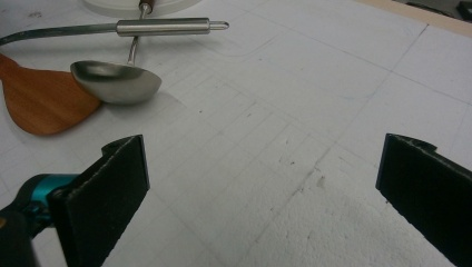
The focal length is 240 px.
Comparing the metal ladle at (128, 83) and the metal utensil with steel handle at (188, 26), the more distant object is the metal utensil with steel handle.
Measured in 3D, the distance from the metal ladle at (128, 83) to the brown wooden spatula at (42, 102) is ten centimetres.
